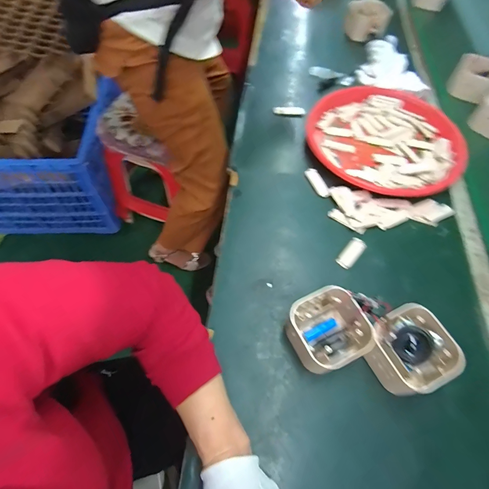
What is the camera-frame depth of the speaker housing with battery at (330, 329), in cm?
40.5
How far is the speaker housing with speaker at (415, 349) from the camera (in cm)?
39.5
